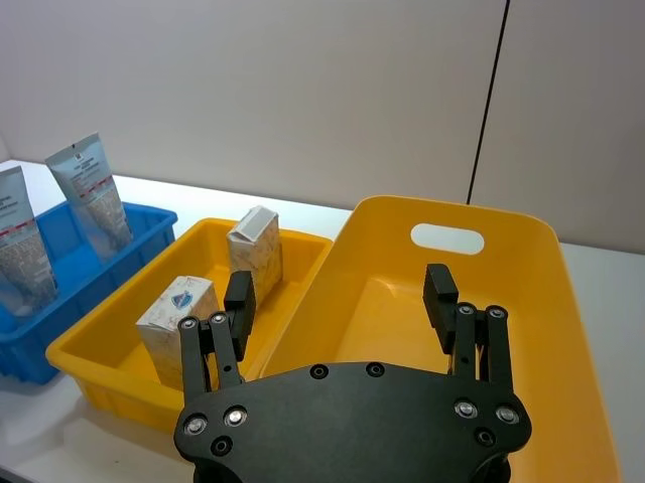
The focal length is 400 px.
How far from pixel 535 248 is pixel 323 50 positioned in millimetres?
365

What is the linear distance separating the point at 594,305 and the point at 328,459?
494mm

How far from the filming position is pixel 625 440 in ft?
1.11

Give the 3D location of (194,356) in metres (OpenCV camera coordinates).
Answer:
(-0.048, 0.043, 0.144)

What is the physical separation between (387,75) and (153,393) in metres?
0.46

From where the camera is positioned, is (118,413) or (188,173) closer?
(118,413)

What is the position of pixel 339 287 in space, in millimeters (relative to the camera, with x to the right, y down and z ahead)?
(15, 48, 409)

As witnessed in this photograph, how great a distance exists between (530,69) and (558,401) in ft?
1.25

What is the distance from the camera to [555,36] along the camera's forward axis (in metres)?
0.45

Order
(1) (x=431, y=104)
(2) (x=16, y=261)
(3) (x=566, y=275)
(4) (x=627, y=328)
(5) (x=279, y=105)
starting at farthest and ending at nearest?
(5) (x=279, y=105)
(1) (x=431, y=104)
(4) (x=627, y=328)
(2) (x=16, y=261)
(3) (x=566, y=275)

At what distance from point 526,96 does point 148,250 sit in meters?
0.50

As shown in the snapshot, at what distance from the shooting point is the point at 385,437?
104mm

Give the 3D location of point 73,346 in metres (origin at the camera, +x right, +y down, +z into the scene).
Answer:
(-0.215, 0.091, 0.335)

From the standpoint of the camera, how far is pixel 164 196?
69.5 centimetres

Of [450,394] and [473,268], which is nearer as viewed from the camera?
[450,394]

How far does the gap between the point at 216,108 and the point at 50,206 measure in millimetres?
335

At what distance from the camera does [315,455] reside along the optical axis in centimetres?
10.1

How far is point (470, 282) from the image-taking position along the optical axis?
1.544 feet

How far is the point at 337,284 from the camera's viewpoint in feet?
1.31

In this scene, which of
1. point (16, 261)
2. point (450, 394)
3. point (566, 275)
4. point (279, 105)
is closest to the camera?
point (450, 394)

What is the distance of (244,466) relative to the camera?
9.9 centimetres

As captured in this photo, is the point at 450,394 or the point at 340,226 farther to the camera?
the point at 340,226

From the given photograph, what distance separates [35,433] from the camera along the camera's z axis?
1.119 ft
